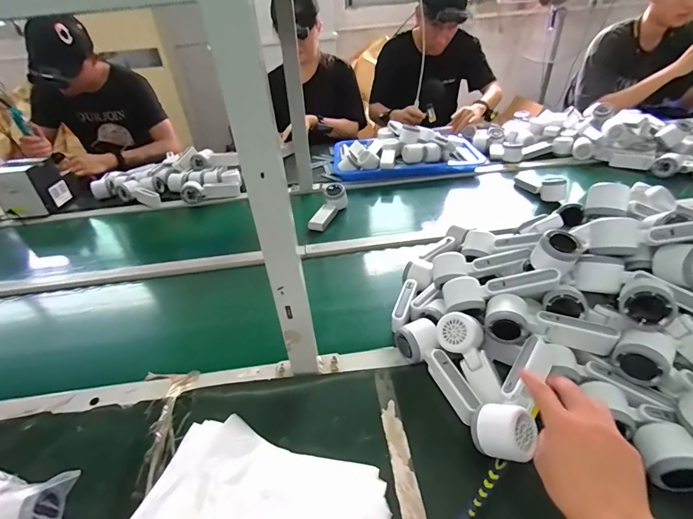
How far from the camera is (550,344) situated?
0.51 meters

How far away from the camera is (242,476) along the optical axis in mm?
406

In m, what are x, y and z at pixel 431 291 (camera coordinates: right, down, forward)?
(0.154, 0.058, 0.664)

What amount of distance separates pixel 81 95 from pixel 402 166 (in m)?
1.16

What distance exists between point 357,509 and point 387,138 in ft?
3.64

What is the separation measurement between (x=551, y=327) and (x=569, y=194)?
0.55 m

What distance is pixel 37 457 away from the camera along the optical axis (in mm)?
488

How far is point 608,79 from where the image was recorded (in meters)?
1.50

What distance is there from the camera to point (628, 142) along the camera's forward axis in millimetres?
1139

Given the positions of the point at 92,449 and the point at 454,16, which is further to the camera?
the point at 454,16

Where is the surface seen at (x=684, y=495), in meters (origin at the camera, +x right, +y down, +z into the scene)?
(0.392, 0.274, 0.428)

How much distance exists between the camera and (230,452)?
1.392 ft

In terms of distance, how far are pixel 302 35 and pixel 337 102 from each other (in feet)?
0.95

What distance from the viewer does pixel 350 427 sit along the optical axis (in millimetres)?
506

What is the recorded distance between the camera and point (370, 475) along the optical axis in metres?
0.42

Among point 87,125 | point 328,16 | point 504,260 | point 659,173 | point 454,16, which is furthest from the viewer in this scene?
point 328,16

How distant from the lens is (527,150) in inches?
47.09

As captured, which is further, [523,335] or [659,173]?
[659,173]

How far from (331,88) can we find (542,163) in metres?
0.82

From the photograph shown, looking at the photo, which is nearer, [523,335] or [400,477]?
[400,477]

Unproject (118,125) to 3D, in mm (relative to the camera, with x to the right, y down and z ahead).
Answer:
(-919, -542, 1487)

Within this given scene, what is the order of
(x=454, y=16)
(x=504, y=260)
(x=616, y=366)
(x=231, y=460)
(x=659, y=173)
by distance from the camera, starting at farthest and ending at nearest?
(x=454, y=16) > (x=659, y=173) > (x=504, y=260) > (x=616, y=366) > (x=231, y=460)

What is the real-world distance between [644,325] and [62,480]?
74.6 centimetres
